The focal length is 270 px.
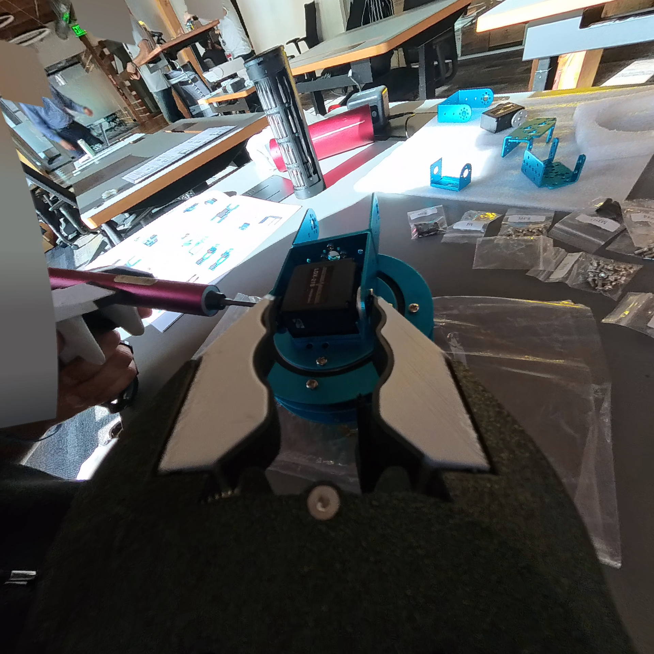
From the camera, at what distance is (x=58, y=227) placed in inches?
88.95

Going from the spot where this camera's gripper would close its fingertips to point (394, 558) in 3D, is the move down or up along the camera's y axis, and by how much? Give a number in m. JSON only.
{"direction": "down", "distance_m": 0.053}

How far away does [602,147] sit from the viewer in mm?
283

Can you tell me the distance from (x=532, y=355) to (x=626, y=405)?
0.169ft

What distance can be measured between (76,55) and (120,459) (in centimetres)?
823.9

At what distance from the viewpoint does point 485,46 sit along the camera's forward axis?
3.112 metres

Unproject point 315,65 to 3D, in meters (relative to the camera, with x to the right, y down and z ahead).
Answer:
(-0.060, -1.416, 1.489)

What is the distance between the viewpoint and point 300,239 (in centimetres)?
19.9

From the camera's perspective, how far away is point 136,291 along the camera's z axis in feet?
0.567

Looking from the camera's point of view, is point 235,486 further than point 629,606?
No

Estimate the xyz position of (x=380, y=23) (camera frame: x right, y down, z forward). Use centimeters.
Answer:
(32.3, -183.6, 166.1)

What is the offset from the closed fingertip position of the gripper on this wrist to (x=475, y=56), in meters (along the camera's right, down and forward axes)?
(1.718, -3.129, 3.032)

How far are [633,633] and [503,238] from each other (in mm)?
260

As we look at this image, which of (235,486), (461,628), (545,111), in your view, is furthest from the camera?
(545,111)

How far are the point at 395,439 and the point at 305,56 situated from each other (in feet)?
8.369

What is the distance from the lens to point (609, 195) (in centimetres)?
26.0

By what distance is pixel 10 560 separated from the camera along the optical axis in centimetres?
18.4

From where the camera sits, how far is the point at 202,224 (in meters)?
0.514

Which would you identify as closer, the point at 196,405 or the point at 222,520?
the point at 222,520

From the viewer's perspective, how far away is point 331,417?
147 mm

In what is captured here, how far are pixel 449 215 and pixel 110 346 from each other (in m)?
0.370

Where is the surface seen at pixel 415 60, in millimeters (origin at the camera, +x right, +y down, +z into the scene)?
(650, -1971, 2027)

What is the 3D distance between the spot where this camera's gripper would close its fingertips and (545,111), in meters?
0.490

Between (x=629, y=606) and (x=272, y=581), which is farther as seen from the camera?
(x=629, y=606)

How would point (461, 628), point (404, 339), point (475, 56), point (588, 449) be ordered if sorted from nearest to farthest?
point (461, 628) → point (404, 339) → point (588, 449) → point (475, 56)

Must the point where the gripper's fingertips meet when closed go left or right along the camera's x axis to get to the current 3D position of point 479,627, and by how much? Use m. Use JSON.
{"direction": "right", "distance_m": 0.022}

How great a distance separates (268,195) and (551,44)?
106.5 cm
